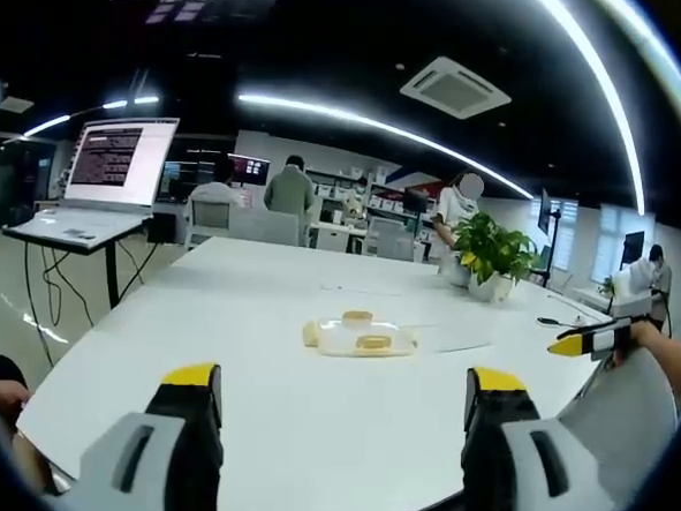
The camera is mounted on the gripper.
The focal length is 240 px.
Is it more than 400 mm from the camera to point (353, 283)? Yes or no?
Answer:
yes
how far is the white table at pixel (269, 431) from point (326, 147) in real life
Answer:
~6101 mm
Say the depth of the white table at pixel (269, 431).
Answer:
~186 mm
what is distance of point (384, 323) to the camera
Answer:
~499 mm
